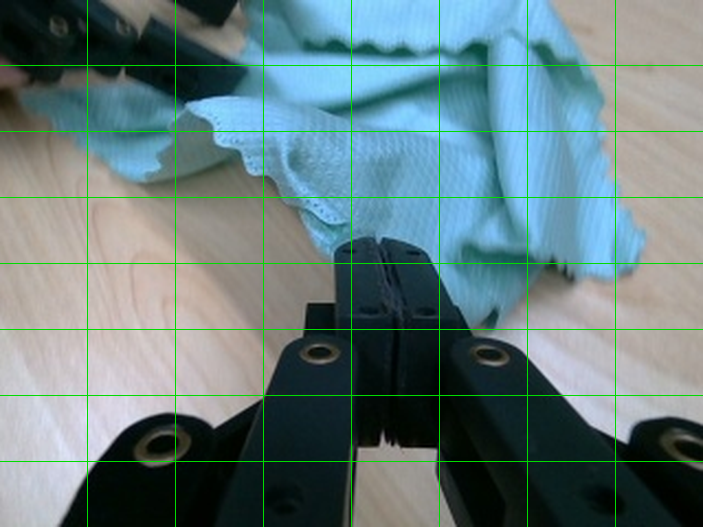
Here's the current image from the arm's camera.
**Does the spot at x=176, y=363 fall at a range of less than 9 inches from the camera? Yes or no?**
Yes

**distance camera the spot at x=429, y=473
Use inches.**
5.4 inches

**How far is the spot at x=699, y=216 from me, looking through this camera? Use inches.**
7.1 inches

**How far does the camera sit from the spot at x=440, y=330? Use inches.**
3.0 inches

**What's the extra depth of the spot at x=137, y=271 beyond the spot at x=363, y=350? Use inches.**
3.5 inches

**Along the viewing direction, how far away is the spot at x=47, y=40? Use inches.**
5.4 inches

